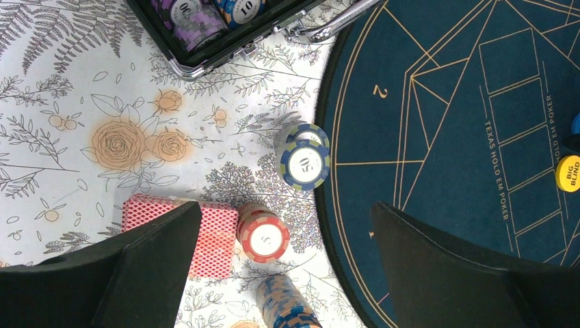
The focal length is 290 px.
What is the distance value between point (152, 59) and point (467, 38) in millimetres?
337

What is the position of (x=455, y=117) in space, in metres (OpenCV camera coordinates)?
(0.192, -0.058, 0.340)

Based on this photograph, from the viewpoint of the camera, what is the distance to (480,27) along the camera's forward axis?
34.0cm

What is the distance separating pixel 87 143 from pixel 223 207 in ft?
0.404

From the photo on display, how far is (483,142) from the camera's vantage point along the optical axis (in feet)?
1.167

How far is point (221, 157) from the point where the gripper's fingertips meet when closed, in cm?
14.1

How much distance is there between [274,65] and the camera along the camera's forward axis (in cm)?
28.0

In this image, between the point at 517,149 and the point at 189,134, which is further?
the point at 517,149

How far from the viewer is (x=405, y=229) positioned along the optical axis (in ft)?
0.347

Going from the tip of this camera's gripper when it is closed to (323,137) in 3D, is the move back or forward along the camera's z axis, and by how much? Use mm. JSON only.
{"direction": "forward", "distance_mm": 104}

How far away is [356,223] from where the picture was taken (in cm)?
31.4

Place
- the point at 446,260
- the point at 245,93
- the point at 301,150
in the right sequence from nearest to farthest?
the point at 446,260 < the point at 301,150 < the point at 245,93

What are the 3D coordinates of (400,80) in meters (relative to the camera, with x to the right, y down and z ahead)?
(0.117, -0.093, 0.315)

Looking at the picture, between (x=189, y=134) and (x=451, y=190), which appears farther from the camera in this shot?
(x=451, y=190)

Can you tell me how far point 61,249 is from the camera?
0.242 metres

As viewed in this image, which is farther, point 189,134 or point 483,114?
point 483,114

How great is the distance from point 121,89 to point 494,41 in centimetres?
40.8

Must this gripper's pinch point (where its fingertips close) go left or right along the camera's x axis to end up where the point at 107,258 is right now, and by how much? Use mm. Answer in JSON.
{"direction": "left", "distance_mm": 44}

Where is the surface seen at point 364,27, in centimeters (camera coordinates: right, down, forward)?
(7.4, -14.1, 29.6)

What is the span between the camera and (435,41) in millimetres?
323

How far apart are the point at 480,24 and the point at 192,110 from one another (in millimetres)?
339

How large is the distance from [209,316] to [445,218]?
0.283m

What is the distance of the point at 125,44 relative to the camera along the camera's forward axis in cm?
24.2

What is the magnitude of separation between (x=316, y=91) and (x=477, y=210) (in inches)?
9.94

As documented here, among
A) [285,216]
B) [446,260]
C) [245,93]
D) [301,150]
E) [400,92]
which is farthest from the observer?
[400,92]

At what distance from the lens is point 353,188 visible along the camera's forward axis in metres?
0.310

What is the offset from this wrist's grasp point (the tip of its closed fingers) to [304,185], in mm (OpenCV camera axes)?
(13, -4, 80)
